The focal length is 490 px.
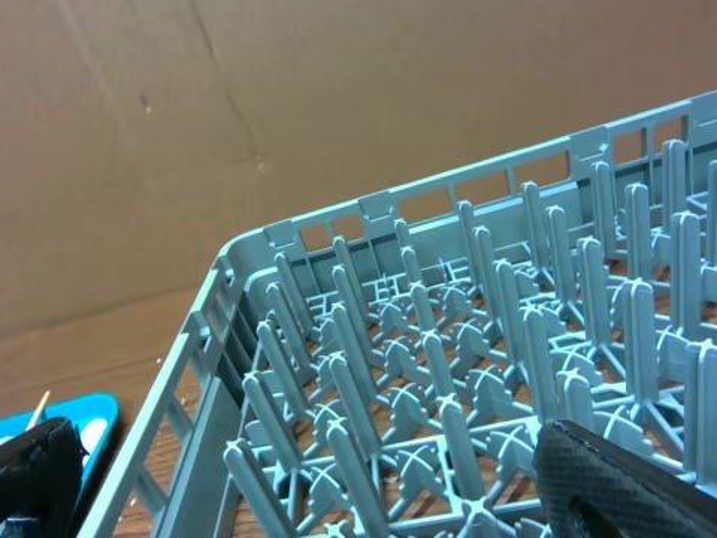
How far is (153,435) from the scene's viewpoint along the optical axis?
0.785 feet

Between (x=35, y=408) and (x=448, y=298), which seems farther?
(x=35, y=408)

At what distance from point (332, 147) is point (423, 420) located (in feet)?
1.17

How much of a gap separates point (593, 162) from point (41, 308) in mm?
733

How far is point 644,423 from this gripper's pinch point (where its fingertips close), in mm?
250

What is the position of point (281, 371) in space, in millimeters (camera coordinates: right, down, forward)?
(-55, 73, 343)

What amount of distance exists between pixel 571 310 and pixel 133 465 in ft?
1.01

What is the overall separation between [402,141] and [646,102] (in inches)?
10.24

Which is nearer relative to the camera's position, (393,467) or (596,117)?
(393,467)

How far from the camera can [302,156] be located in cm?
57.6

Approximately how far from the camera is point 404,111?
0.55m

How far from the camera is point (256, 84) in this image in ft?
1.76

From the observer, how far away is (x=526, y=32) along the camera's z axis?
1.698 feet

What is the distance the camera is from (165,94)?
0.54m

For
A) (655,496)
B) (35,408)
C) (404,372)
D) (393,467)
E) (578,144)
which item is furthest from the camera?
(35,408)

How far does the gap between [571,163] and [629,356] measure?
20.1 centimetres

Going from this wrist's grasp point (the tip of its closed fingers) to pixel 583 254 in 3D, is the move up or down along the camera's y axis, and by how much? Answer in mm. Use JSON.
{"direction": "up", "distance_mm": 43}

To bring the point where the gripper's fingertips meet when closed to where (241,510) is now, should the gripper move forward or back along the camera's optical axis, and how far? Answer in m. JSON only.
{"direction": "forward", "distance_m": 0.207}

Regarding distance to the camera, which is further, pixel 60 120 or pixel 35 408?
pixel 60 120

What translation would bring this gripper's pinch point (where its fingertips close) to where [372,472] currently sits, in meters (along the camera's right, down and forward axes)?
(0.018, 0.087, 0.197)

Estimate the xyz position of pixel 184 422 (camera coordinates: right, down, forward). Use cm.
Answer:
(-10.3, 9.0, 27.6)

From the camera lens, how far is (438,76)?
0.54m

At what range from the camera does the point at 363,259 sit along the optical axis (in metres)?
0.46

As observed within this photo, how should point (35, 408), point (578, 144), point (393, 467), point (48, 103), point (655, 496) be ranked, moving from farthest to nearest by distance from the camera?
point (48, 103), point (35, 408), point (578, 144), point (393, 467), point (655, 496)

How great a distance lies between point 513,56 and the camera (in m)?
0.53

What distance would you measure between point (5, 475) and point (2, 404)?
0.59 metres

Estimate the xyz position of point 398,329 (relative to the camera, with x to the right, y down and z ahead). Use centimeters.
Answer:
(3.1, 5.0, 40.8)
